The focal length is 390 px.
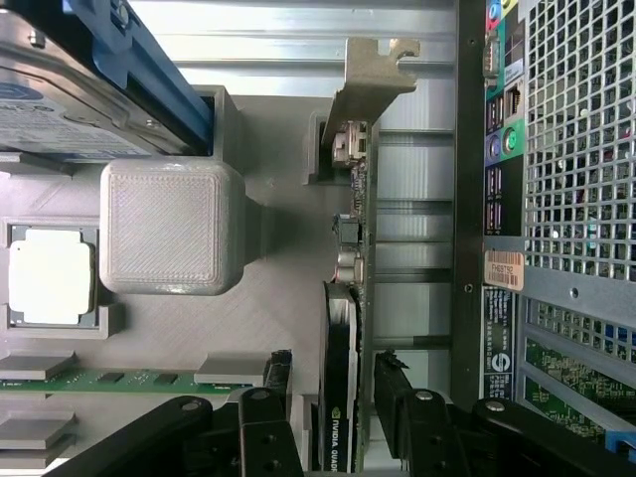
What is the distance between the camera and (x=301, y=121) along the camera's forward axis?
22.0cm

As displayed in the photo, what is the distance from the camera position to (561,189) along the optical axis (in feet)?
0.482

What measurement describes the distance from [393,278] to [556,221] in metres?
0.097

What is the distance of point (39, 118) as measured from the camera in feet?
0.425

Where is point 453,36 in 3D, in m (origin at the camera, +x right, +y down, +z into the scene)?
(0.079, -0.120, 0.226)

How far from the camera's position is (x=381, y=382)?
13.7 centimetres

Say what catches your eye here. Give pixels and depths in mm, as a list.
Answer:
- cooler [336, 417]: 146 mm

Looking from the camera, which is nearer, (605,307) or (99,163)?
(605,307)

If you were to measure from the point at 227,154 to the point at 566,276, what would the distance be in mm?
152

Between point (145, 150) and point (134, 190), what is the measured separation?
10.9cm

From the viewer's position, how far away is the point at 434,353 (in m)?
0.230

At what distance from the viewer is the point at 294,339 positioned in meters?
0.224

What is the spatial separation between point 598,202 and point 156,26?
238mm

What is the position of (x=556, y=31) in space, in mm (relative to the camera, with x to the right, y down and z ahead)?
(93, -82, 150)

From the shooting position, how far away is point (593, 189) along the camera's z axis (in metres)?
0.131

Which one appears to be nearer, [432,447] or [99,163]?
[432,447]

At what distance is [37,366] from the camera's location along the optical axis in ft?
0.660

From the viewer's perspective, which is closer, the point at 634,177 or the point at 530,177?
the point at 634,177
